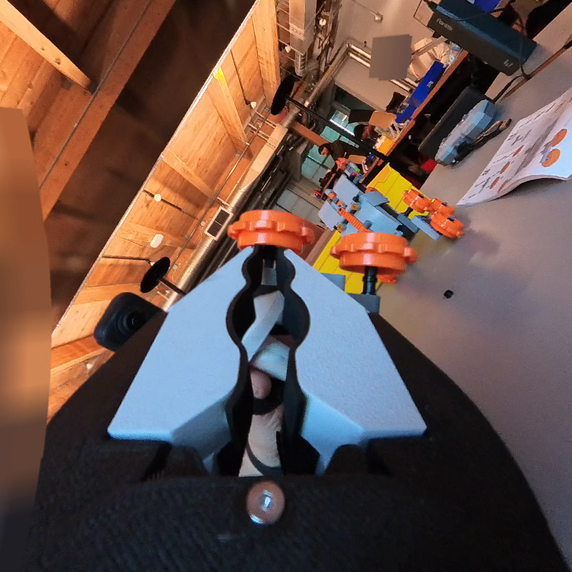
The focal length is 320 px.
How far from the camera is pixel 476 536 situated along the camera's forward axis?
49 millimetres

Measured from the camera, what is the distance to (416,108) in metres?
2.76

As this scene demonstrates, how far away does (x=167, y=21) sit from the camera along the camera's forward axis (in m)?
2.70

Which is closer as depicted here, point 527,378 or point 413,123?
point 527,378

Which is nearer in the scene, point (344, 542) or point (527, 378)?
point (344, 542)

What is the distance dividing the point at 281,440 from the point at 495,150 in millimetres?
448

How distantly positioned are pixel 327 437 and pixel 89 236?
3487 millimetres

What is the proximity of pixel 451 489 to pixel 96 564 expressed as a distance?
0.06 meters

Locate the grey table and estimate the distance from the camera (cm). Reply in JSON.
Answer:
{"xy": [553, 350], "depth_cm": 17.5}

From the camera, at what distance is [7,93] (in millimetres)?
2361

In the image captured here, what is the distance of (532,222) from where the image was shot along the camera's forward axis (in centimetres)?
26.0

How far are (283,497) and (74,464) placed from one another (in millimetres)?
39

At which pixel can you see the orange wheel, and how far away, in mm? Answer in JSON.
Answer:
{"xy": [270, 230], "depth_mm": 138}

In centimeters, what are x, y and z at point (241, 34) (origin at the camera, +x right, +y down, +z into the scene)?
(-68.6, -377.4, 471.4)

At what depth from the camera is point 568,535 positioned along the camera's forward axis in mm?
124

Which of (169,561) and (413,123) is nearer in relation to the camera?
(169,561)

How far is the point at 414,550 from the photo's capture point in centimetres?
4.7

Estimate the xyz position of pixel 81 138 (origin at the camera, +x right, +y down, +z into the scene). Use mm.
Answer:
(-1849, -1327, 2780)

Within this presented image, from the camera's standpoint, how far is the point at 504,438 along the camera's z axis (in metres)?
0.17
